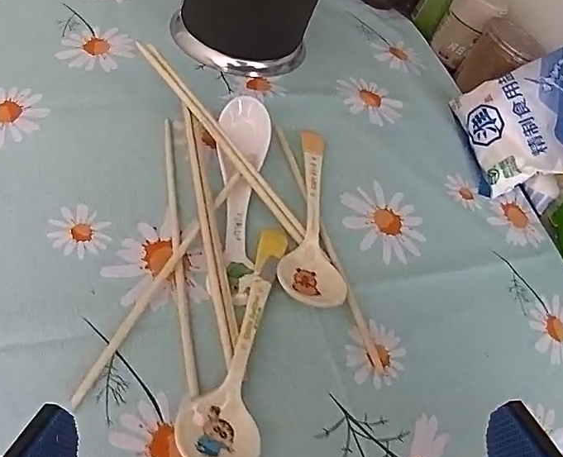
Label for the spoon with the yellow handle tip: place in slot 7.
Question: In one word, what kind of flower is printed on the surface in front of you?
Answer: Daisies

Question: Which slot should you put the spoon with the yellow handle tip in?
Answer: Slot 7

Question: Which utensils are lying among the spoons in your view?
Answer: Wooden chopsticks are lying among the spoons.

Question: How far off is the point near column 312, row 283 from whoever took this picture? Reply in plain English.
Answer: Relative to the camera, the point near column 312, row 283 sits at a depth of 0.303 m.

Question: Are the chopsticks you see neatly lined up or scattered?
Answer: Scattered and crossing

